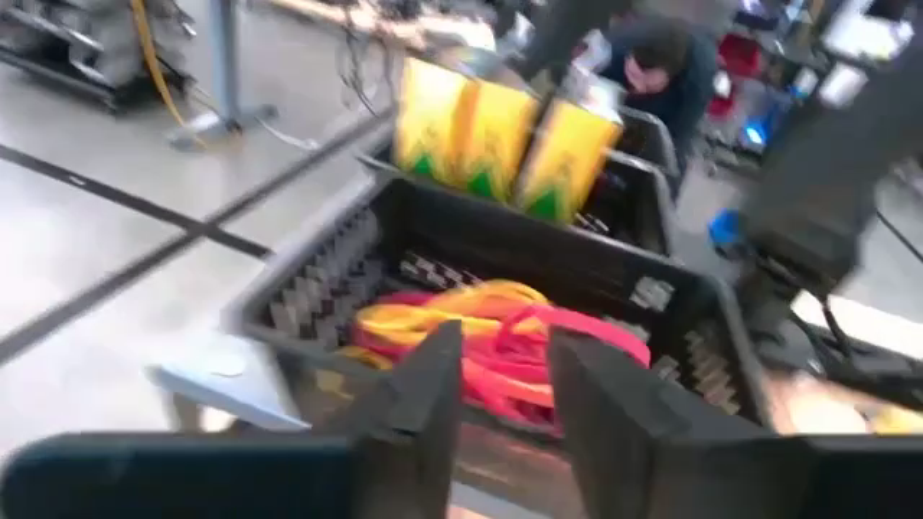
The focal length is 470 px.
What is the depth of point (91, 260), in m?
1.47
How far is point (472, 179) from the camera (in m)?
0.22
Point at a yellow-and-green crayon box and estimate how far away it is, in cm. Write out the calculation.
Pixel: (579, 136)
Endpoints: (533, 149), (596, 178)
Size in pixels = sqrt((596 - 533)**2 + (178 - 149)**2) = 69 px
Actual size ~ 3.2 cm
Depth = focal length * actual size / size in pixels = 470 * 3.2 / 69 = 21.8 cm
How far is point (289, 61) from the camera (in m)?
3.20
